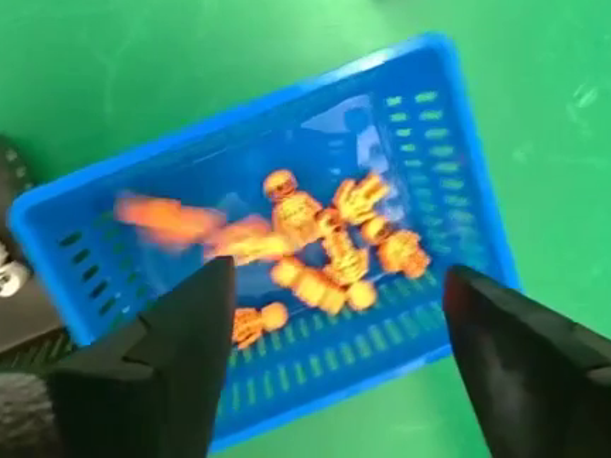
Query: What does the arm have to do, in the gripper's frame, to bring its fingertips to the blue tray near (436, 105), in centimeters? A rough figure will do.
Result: 4 cm right, 3 cm up and 7 cm forward.
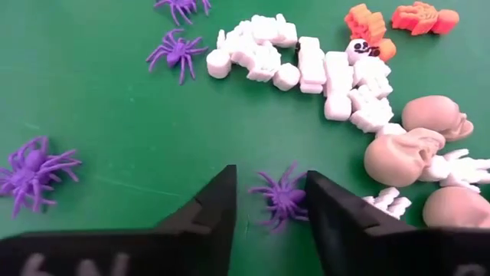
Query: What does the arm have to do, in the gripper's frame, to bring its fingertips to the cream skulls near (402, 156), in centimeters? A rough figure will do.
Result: 5 cm right, 1 cm up and 0 cm back.
